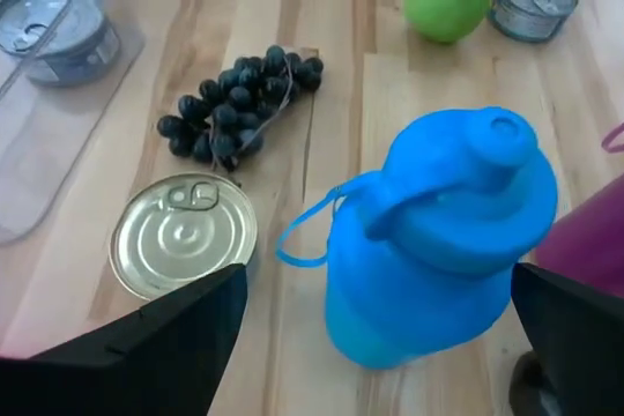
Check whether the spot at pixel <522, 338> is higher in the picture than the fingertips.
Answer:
No
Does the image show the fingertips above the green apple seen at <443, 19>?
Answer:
No
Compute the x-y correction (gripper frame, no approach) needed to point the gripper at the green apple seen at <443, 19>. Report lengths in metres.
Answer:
Right by 0.076 m, up by 0.105 m
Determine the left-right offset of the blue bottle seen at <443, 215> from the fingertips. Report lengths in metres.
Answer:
Right by 0.014 m
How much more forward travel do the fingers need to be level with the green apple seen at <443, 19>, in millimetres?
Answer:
284 mm
